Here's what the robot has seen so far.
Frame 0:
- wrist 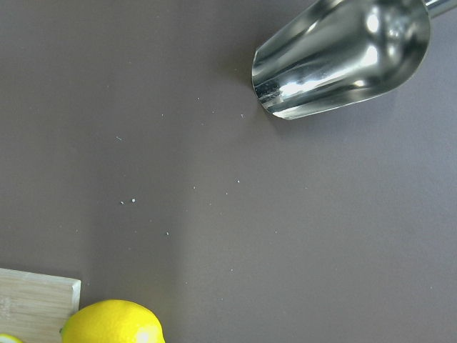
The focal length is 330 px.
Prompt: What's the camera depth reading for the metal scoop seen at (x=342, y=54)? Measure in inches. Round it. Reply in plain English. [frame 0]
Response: About 11 in.

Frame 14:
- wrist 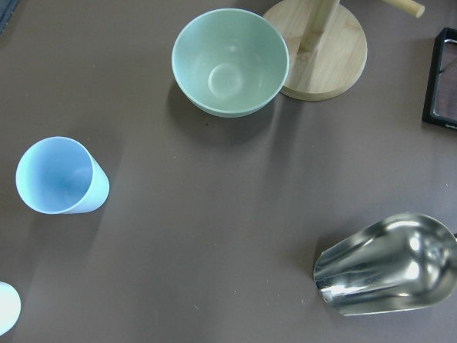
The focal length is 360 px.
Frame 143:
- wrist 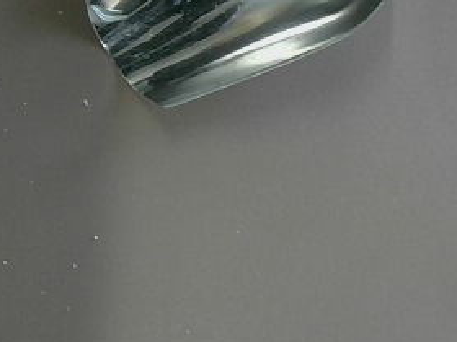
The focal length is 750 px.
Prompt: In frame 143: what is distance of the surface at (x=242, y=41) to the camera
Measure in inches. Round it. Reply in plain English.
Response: Close to 13 in.

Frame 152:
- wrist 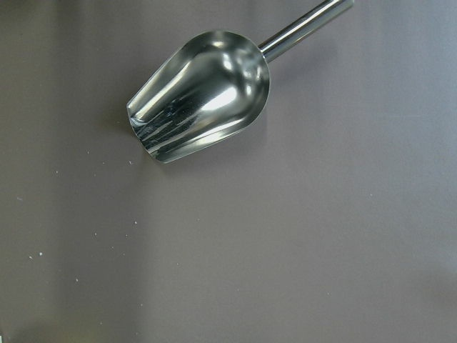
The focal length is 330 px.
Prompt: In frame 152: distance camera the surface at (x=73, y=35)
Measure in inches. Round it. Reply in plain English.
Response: About 13 in.

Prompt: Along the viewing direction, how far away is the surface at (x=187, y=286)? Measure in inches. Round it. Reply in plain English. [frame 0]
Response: The camera is 13 in from the surface at (x=187, y=286).

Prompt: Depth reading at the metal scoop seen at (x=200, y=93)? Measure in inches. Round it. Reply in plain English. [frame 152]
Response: The metal scoop seen at (x=200, y=93) sits about 13 in away.

